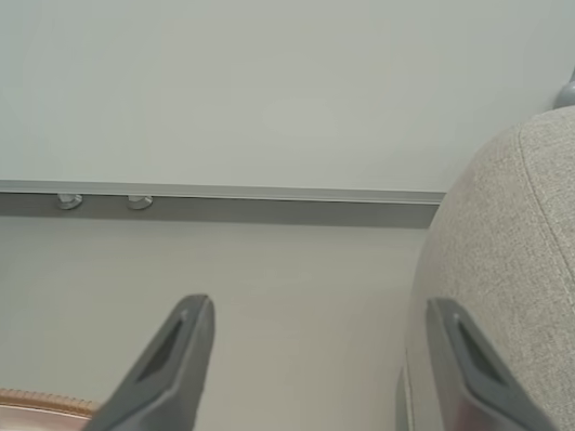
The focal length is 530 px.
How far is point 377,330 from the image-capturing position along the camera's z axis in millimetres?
617

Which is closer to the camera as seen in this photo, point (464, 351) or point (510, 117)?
point (464, 351)

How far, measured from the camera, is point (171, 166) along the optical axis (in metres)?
0.705

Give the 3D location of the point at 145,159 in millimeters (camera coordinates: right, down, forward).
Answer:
(-183, -70, 701)

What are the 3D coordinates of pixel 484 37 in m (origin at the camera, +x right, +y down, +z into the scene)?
(0.209, -0.187, 0.575)

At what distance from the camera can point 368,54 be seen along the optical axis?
59.5 centimetres

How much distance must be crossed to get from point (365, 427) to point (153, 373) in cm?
48.8

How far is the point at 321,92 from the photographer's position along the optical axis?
0.626 metres

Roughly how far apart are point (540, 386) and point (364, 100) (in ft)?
1.500

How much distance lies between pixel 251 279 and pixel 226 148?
0.170 meters

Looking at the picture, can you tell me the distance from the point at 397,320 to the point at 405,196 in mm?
173

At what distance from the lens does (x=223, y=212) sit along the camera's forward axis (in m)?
0.797

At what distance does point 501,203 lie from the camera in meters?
0.310

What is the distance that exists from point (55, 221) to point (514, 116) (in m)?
0.641

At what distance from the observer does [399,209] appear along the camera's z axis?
31.21 inches

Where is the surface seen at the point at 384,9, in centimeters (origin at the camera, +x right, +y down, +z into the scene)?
(10.1, -21.0, 56.4)

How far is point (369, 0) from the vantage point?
55.9cm

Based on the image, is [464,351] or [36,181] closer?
[464,351]

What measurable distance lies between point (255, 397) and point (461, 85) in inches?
16.39

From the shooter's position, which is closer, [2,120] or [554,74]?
[554,74]

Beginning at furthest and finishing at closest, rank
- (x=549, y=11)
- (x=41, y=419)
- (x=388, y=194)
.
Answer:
(x=388, y=194) → (x=549, y=11) → (x=41, y=419)

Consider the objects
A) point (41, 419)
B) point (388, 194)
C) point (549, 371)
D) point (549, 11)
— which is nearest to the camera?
point (549, 371)

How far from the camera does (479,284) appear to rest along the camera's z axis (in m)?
0.291
